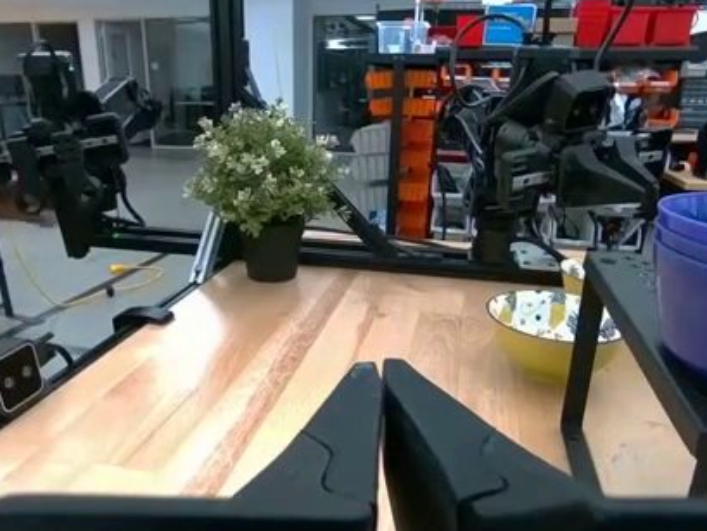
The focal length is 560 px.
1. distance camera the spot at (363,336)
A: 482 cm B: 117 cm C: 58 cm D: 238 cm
C
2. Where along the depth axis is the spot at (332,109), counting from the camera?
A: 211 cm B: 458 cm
B
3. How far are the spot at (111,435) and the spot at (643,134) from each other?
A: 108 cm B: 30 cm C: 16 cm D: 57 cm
D
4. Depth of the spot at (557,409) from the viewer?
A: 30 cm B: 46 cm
B
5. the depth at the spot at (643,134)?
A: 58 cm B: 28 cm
A
